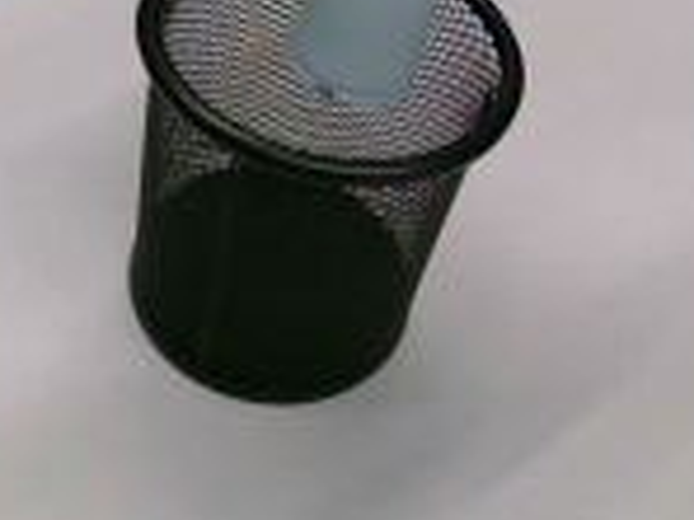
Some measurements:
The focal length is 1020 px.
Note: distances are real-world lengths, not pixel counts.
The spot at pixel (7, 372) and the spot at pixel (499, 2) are twenty-five centimetres apart.
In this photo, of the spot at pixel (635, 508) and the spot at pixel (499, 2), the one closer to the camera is the spot at pixel (635, 508).
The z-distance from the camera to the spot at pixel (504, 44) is twenty-four centimetres.
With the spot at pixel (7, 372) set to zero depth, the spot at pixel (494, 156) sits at nine centimetres.
